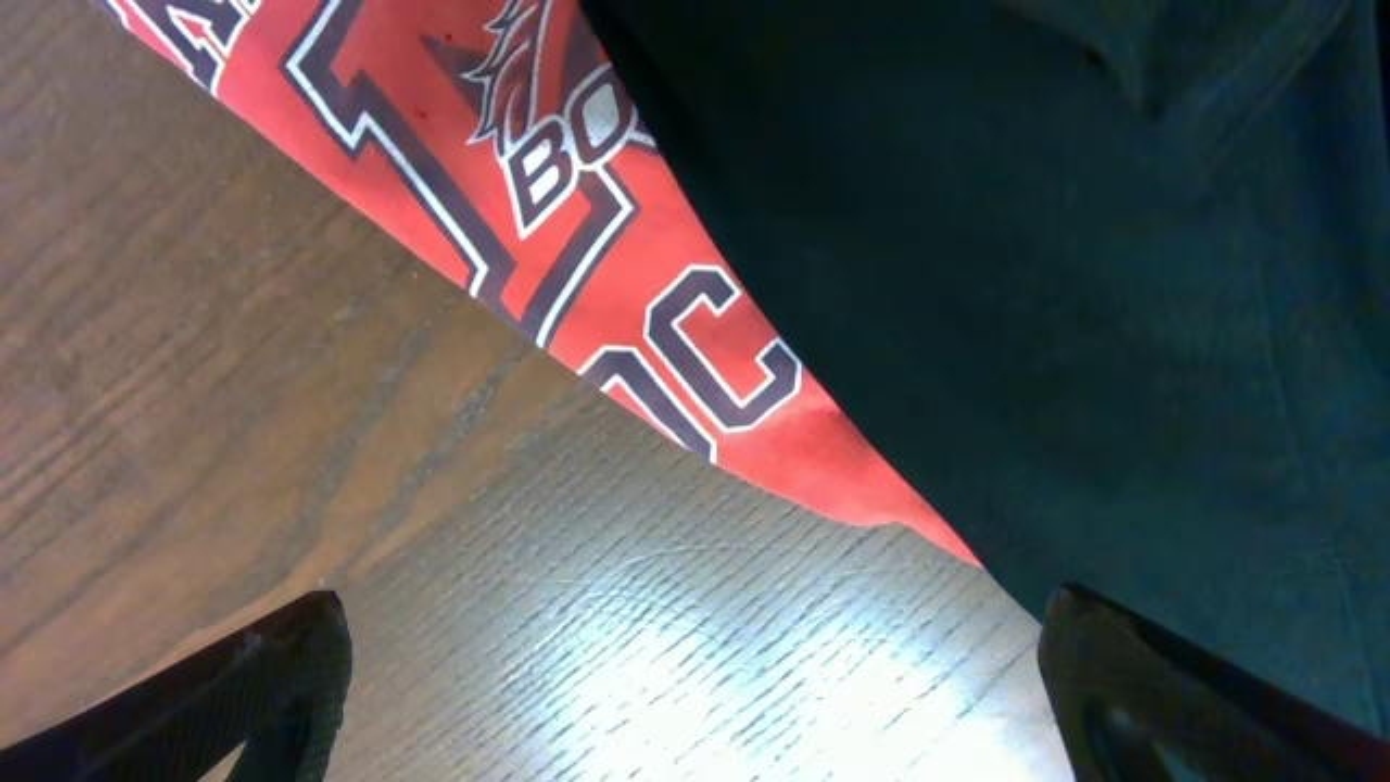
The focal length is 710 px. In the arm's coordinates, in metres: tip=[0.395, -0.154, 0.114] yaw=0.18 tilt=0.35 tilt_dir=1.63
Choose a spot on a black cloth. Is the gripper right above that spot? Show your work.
Black cloth: at (1043, 259)
Where the gripper would land: (672, 468)
Offset right in the picture ≈ 0.106 m
Offset up in the picture ≈ 0.064 m
Picture right, in the arm's axes = (cos(yaw), sin(yaw)) = (cos(0.18), sin(0.18)) = (0.984, 0.179)
Picture up, in the arm's axes = (-sin(yaw), cos(yaw)) = (-0.179, 0.984)
Move = offset right * picture right + offset up * picture up = 0.106 * (0.984, 0.179) + 0.064 * (-0.179, 0.984) = (0.093, 0.082) m
New position = tip + move = (0.395, -0.154) + (0.093, 0.082) = (0.488, -0.072) m
Distance to move = sqrt(0.093^2 + 0.082^2) = 0.124 m
Lined up (within 0.02 m)? 0.124 >= 0.02, so no
